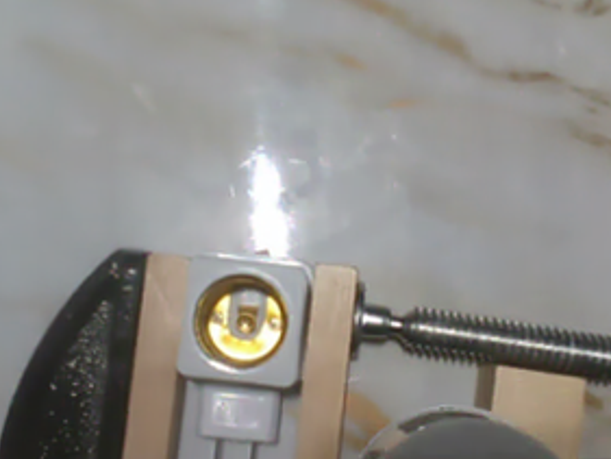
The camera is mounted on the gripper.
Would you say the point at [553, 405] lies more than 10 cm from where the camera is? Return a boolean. true
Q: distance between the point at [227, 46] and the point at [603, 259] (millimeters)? 155
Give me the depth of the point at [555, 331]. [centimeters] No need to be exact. 33
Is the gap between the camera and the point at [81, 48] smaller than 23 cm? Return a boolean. false
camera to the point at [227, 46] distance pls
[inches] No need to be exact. 14
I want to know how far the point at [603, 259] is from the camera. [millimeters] 352
